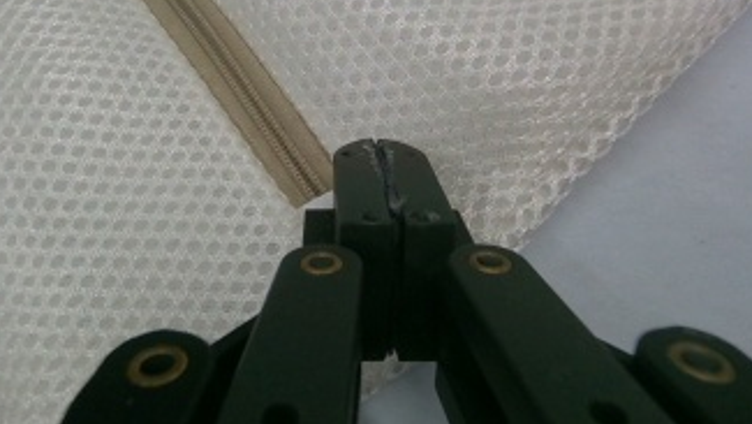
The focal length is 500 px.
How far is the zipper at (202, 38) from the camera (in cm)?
11.8
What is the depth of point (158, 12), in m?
0.128
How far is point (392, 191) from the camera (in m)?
0.082
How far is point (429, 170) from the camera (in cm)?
8.7
